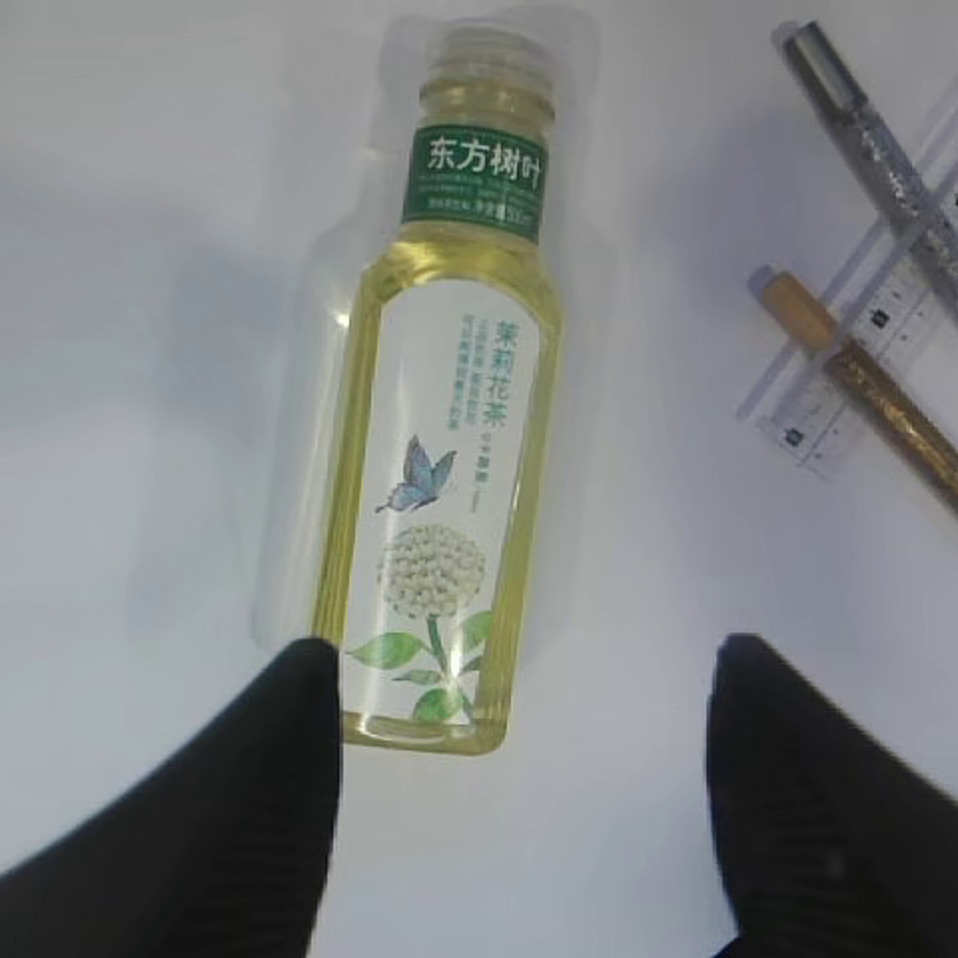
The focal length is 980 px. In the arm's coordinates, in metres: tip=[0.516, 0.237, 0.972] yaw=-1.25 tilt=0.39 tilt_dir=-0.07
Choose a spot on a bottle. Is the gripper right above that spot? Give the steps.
Bottle: at (450, 430)
Going straight down, the gripper lands at: (436, 559)
Gap right in the picture ≈ 0.003 m
Gap up in the picture ≈ 0.035 m
Picture right, in the arm's axes = (cos(yaw), sin(yaw)) = (cos(-1.25), sin(-1.25)) = (0.315, -0.949)
Picture up, in the arm's axes = (-sin(yaw), cos(yaw)) = (0.949, 0.315)
Move = gap right × picture right + gap up × picture up = 0.003 × (0.315, -0.949) + 0.035 × (0.949, 0.315) = (0.034, 0.008) m
New position = tip + move = (0.516, 0.237) + (0.034, 0.008) = (0.550, 0.245) m
Distance to move = √(0.034² + 0.008²) = 0.035 m
Lined up (within 0.02 m)? 0.035 ≥ 0.02, so no
